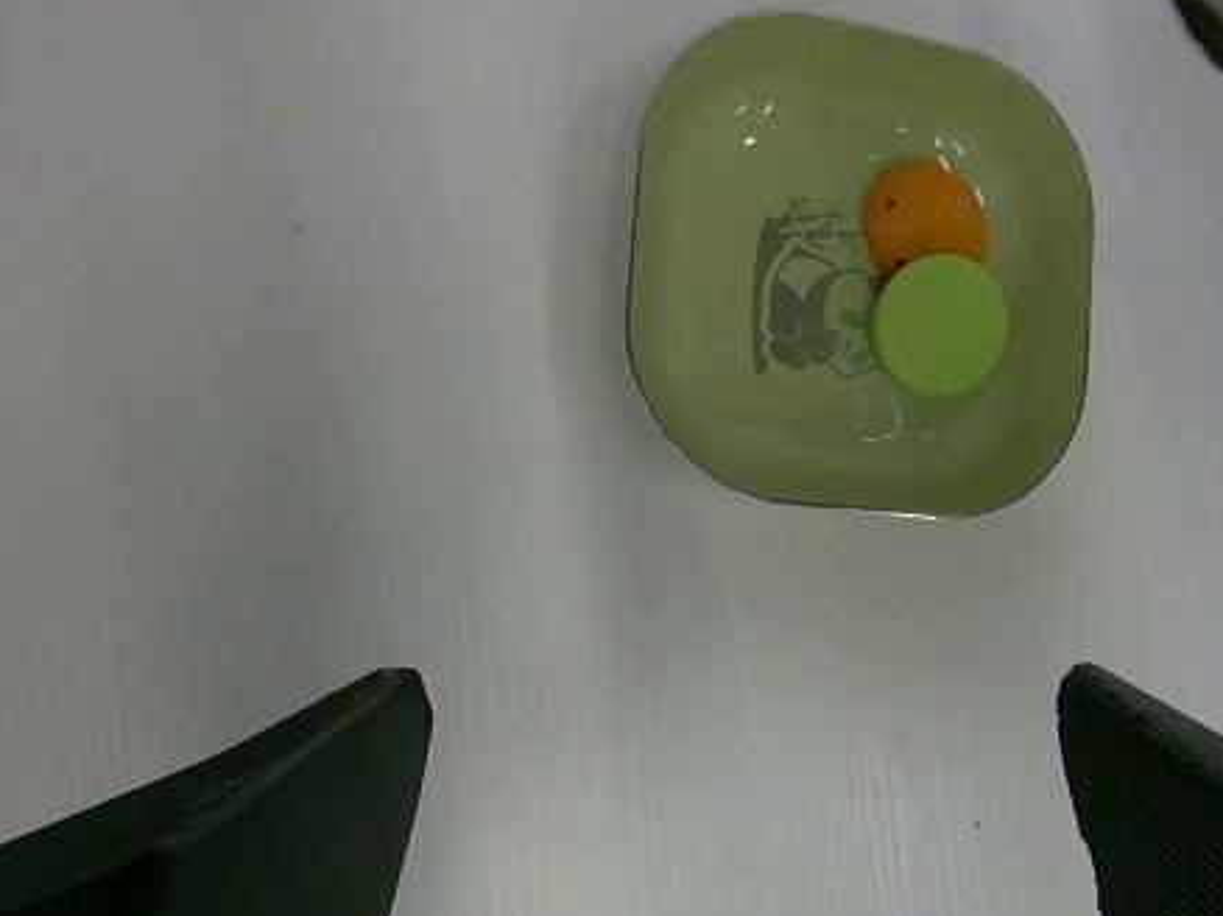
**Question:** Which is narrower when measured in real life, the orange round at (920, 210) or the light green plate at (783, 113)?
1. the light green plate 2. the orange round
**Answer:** 2. the orange round

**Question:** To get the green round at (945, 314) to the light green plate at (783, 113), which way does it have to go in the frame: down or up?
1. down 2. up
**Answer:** 2. up

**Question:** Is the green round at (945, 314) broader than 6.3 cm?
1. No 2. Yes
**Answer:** 1. No

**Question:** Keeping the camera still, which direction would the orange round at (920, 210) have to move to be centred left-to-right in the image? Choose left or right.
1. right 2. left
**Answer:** 2. left

